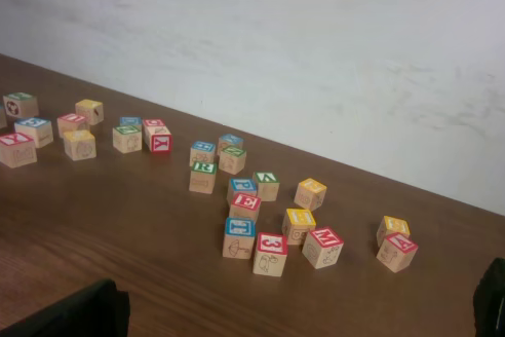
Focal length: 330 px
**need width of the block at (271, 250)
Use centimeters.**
Roughly 3.0 centimeters.

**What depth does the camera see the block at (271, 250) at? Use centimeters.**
It's 33.0 centimeters away.

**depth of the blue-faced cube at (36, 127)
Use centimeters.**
Estimated at 44.4 centimeters.

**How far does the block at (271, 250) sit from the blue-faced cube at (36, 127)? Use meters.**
Straight line: 0.368 meters.

